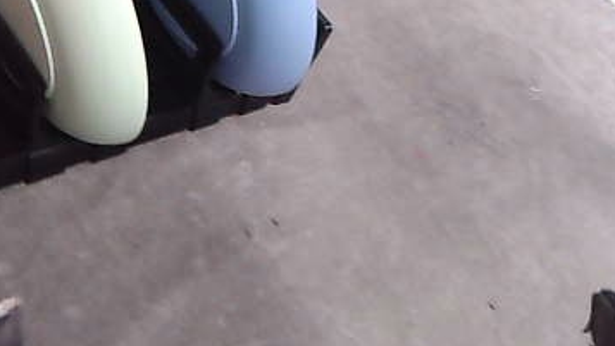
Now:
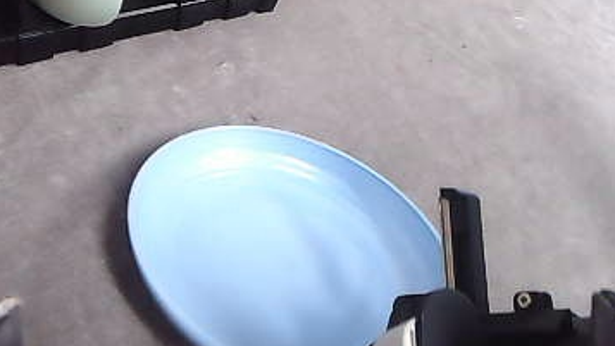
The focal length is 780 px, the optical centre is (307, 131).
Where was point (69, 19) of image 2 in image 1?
[89, 139]
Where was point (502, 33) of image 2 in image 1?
[519, 107]
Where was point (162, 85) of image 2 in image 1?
[178, 192]
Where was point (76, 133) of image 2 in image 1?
[90, 255]
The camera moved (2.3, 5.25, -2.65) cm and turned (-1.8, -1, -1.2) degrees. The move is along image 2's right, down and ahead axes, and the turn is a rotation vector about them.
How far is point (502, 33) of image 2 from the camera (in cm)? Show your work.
Same point in image 1: (519, 107)
Lens distortion: small
With the camera's turn undone = (519, 107) rotated by (1.8, 1, 1.2) degrees = (535, 87)
Parallax in y = 87 - 33 = 54 px
Pixels from centre = 87 - 131 = -44 px
Depth = (focal length · move down - pixels from centre · move ahead) / parallax = (780 · 5.25 - (-44) · (-2.65)) / 54 = (4095 - 116.6) / 54 = 3978.4 / 54 = 73.7 cm
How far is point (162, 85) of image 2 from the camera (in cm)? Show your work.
Same point in image 1: (178, 192)
Lens distortion: small
With the camera's turn undone = (178, 192) rotated by (1.8, 1, 1.2) degrees = (191, 165)
Parallax in y = 165 - 85 = 80 px
Pixels from centre = 165 - 131 = 34 px
Depth = (focal length · move down - pixels from centre · move ahead) / parallax = (780 · 5.25 - 34 · (-2.65)) / 80 = (4095 - (-90.1)) / 80 = 4185.1 / 80 = 52.3 cm
